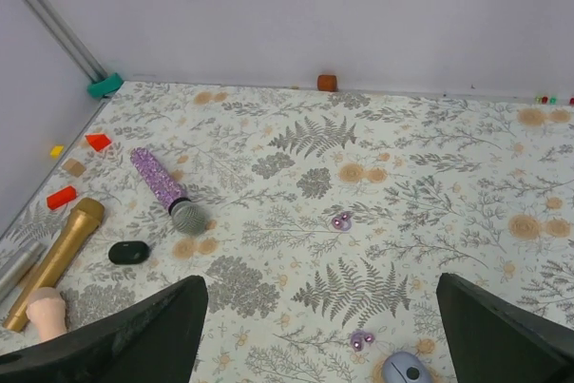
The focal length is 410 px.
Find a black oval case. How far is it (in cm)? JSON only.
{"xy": [128, 252], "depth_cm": 63.4}
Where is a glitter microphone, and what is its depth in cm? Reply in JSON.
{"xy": [190, 220], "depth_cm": 61.9}
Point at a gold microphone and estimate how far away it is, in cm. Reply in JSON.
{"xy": [86, 214], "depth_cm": 67.4}
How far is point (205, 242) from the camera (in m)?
0.641
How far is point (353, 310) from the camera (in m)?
0.534
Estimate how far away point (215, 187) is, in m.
0.697
